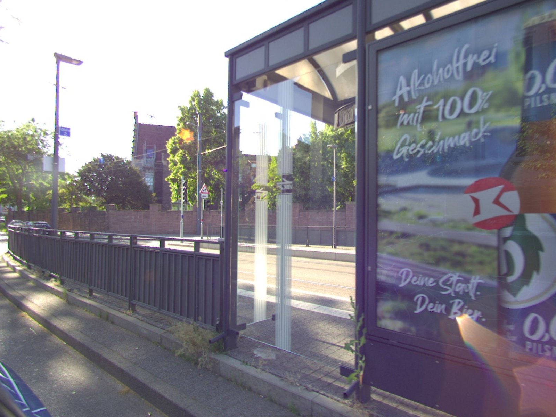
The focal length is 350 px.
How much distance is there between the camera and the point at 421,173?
2.02 metres

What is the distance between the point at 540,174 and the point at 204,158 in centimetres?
3703

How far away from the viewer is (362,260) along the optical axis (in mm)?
12135

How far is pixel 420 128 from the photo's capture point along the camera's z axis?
6.68 feet

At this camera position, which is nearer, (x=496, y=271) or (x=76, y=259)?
(x=76, y=259)

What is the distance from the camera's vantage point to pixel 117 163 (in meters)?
46.9

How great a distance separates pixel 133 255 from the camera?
50.6ft

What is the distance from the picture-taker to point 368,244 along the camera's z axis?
47.9 ft

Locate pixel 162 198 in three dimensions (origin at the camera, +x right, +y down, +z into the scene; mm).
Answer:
(-18575, -1561, 56135)

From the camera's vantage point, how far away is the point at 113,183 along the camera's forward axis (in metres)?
42.3

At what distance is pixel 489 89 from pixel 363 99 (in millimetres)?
709

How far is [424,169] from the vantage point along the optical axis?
2.01 metres

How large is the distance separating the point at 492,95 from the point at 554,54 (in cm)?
29

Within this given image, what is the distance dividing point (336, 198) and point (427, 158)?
13868 millimetres

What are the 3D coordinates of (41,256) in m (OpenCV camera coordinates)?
(-5.04, 0.99, 7.50)

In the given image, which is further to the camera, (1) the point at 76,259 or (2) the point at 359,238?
(2) the point at 359,238

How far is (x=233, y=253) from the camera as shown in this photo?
54.2 ft

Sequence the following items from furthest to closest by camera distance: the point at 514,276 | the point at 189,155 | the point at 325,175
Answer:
the point at 189,155 > the point at 325,175 > the point at 514,276

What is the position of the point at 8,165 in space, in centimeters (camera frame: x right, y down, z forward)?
(-2785, -434, 3644)

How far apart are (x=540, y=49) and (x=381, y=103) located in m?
0.80

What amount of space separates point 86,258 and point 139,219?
92.1ft

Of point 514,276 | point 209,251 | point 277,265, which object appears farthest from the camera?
point 209,251
